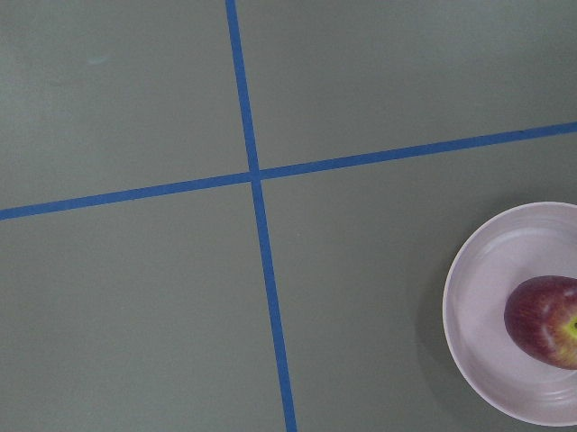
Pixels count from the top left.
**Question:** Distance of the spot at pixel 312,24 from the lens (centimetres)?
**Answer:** approx. 44.3 cm

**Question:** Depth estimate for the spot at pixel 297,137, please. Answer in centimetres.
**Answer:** approx. 43.3 cm

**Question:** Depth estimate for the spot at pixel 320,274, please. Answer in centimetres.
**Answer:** approx. 42.1 cm

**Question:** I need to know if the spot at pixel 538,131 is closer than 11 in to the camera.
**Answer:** no

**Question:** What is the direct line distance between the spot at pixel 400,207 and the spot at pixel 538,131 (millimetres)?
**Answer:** approx. 162 mm

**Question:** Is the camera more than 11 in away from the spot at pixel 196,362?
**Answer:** yes

